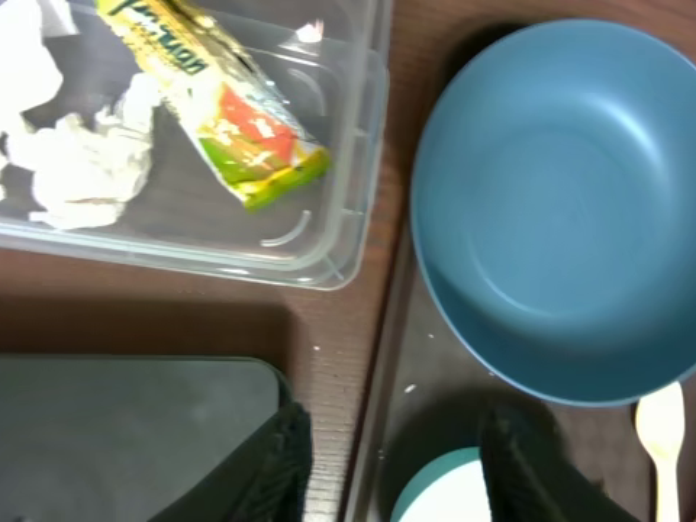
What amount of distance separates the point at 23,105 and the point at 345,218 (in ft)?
0.534

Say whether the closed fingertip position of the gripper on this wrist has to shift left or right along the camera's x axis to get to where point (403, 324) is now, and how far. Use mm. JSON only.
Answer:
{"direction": "right", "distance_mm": 24}

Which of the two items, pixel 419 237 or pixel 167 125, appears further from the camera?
pixel 167 125

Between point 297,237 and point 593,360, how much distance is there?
0.185 metres

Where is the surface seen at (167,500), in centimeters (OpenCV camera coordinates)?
(-9.6, 12.9, 26.1)

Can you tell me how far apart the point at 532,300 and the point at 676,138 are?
131mm

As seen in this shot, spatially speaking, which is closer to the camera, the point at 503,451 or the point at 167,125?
the point at 503,451

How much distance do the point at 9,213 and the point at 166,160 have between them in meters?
0.080

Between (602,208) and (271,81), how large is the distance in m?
0.215

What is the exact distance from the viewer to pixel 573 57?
25.4cm

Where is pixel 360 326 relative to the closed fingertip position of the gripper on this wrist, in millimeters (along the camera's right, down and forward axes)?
(-1, 4, 179)

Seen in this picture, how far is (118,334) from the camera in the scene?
0.263 meters

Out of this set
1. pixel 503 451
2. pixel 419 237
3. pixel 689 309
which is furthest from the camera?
pixel 689 309

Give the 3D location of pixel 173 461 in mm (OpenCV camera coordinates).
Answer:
(-93, 108, 261)

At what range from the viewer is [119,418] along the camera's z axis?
0.854ft

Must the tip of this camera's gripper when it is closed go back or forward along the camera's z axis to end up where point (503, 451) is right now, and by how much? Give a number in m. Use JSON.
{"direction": "back", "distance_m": 0.017}

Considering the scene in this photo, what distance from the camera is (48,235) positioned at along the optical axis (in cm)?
25.9

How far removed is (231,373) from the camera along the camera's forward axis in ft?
0.871

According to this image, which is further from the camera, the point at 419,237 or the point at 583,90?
the point at 583,90

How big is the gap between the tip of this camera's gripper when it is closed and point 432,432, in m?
0.194

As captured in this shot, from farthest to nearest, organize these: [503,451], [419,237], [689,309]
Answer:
[689,309] > [419,237] > [503,451]

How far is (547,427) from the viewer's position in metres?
0.277

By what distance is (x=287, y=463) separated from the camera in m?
0.078

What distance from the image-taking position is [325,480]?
269 millimetres

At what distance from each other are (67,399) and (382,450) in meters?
0.170

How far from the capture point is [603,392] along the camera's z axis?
23.5cm

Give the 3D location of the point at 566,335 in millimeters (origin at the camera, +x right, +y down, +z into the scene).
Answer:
(133, 46, 275)
